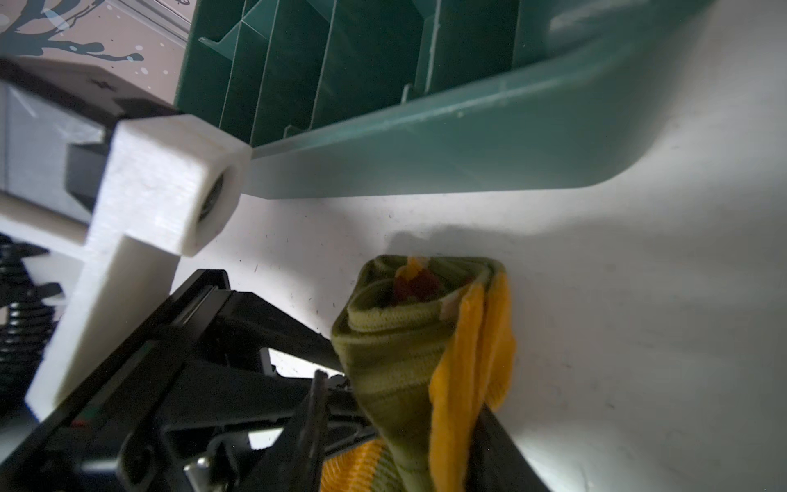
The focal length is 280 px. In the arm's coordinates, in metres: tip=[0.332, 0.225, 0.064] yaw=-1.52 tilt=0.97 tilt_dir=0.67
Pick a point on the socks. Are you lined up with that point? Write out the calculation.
Socks: pixel (396, 354)
Where the gripper would land if it went straight down: (389, 399)
Offset right in the image ≈ 0.003 m
Offset up in the image ≈ 0.014 m
Image right, in the arm's axes = (cos(yaw), sin(yaw)) = (cos(-1.52), sin(-1.52)) = (0.051, -0.999)
Image up, in the arm's axes = (-sin(yaw), cos(yaw)) = (0.999, 0.051)
Move = offset right * image right + offset up * image up = 0.003 * (0.051, -0.999) + 0.014 * (0.999, 0.051) = (0.014, -0.002) m
New position = tip + move = (0.332, 0.225) + (0.014, -0.002) = (0.346, 0.223) m
Distance to move = sqrt(0.014^2 + (-0.002)^2) = 0.014 m
Lined up (within 0.02 m)? 0.014 < 0.02, so yes
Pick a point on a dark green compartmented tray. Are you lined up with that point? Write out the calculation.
Dark green compartmented tray: pixel (425, 140)
Where the gripper would land if it went straight down: (389, 399)
Offset right in the image ≈ 0.034 m
Offset up in the image ≈ 0.068 m
Image right, in the arm's axes = (cos(yaw), sin(yaw)) = (cos(-1.52), sin(-1.52)) = (0.051, -0.999)
Image up, in the arm's axes = (-sin(yaw), cos(yaw)) = (0.999, 0.051)
Move = offset right * image right + offset up * image up = 0.034 * (0.051, -0.999) + 0.068 * (0.999, 0.051) = (0.070, -0.030) m
New position = tip + move = (0.332, 0.225) + (0.070, -0.030) = (0.402, 0.195) m
Distance to move = sqrt(0.070^2 + (-0.030)^2) = 0.076 m
Lined up (within 0.02 m)? 0.076 >= 0.02, so no
